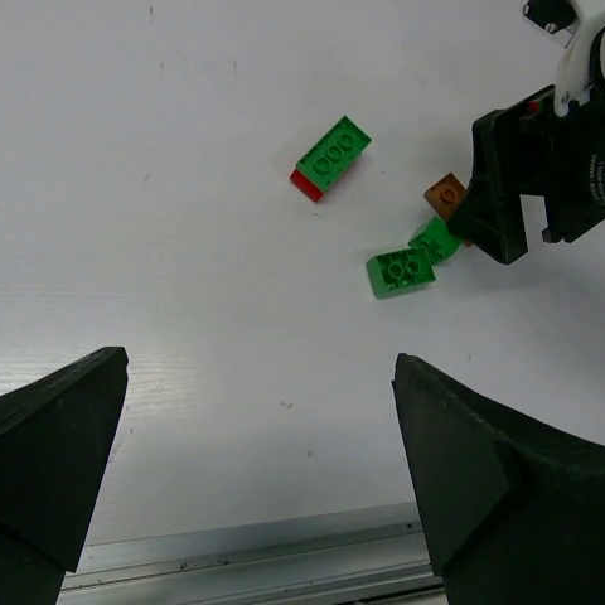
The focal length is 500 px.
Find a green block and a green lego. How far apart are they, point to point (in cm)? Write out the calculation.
Green block: pixel (340, 148), depth ≈ 40.3 cm
Green lego: pixel (441, 245), depth ≈ 40.4 cm
Gap in the image plane ≈ 11.4 cm
Depth gap = 40.4 − 40.3 = 0.1 cm
Straight-line distance = √(gap in the image plane² + depth gap²) = √(11.4² + 0.1²) = 11.4 cm
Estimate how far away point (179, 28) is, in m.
0.43
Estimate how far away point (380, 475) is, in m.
0.38
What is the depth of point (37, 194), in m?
0.37
